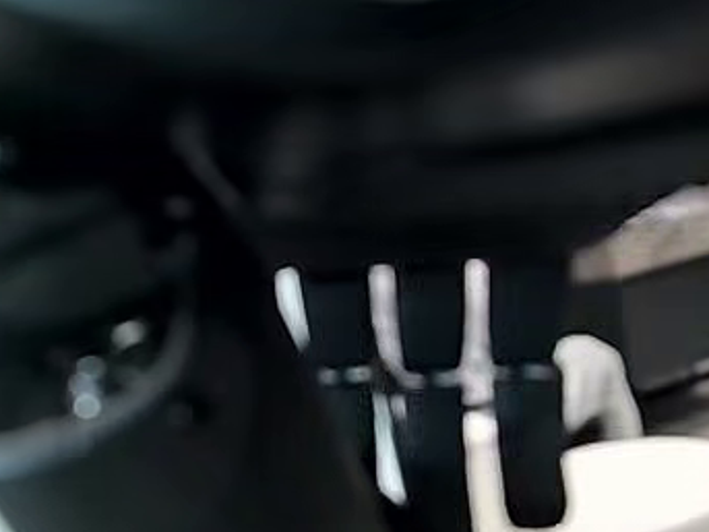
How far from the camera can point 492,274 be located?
0.358 feet

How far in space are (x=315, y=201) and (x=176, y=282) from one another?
0.016m

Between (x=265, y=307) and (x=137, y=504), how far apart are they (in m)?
0.023

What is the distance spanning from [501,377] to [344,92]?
0.272 ft

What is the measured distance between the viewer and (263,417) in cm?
6.4

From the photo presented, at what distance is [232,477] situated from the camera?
0.061m

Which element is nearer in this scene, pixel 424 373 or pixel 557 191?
pixel 557 191

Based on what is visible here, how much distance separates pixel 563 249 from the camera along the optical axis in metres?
0.075

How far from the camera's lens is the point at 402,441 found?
0.417 feet

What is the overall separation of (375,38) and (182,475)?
0.139 feet

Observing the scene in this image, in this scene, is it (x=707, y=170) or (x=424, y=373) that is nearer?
(x=707, y=170)

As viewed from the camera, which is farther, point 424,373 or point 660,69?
point 424,373

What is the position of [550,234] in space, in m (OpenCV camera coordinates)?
(0.023, -0.004, 0.072)

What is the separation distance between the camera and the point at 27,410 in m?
0.061

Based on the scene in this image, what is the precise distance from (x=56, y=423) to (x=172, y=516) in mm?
14

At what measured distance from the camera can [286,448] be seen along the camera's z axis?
0.212ft

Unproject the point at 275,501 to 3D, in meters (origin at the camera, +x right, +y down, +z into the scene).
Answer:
(-0.008, 0.024, 0.063)

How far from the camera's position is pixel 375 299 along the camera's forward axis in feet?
0.380

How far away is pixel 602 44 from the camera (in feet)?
0.171

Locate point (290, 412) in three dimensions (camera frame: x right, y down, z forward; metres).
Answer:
(-0.007, 0.016, 0.066)
